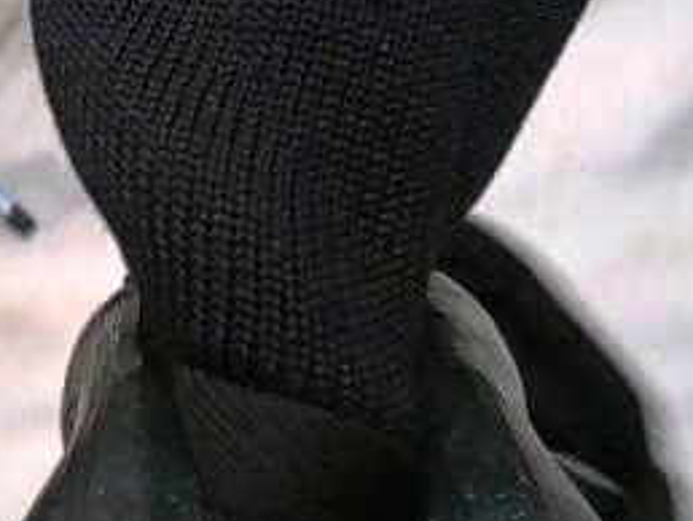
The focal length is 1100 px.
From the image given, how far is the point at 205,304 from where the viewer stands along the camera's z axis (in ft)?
0.212

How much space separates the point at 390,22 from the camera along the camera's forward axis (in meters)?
0.071

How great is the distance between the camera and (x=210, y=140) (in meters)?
0.066

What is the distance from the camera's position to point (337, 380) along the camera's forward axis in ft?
0.208

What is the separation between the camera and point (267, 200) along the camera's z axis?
0.065m

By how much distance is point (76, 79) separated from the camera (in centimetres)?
6.9

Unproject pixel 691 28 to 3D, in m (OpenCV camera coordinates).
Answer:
(0.309, -0.211, 1.035)

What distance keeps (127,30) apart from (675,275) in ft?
2.904

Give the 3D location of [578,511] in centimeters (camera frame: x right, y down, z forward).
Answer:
(1.3, 1.4, 6.3)

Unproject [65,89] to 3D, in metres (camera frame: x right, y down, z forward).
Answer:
(-0.018, -0.011, 0.070)

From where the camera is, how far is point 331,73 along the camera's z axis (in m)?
0.069

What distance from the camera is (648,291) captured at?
0.909 m

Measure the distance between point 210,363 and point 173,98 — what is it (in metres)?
0.017

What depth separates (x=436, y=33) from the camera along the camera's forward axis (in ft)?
0.239

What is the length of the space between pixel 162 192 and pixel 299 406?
1.5 cm
